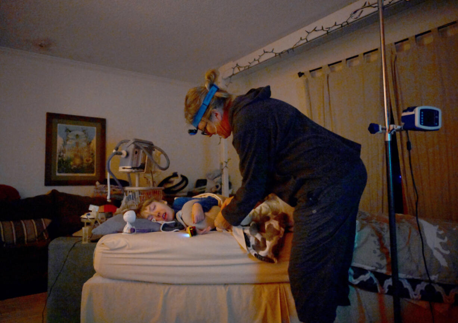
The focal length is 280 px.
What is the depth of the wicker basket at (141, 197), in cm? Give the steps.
Opposite edges: (123, 198), (162, 198)
True size ≈ 32.2 cm
Apparent size = 162 − 123 = 39 px
Distance = focal length × true size / apparent size = 280 × 32.2 / 39 = 231.2 cm
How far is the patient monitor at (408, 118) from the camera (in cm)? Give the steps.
Opposite edges: (369, 124), (441, 120)
True size ≈ 31.1 cm
Apparent size = √((441 − 369)² + (124 − 120)²) = 72 px
Distance = focal length × true size / apparent size = 280 × 31.1 / 72 = 120.9 cm
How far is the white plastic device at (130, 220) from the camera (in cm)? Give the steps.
Opposite edges: (129, 210), (129, 233)
True size ≈ 13.5 cm
Apparent size = 233 − 210 = 23 px
Distance = focal length × true size / apparent size = 280 × 13.5 / 23 = 164.3 cm
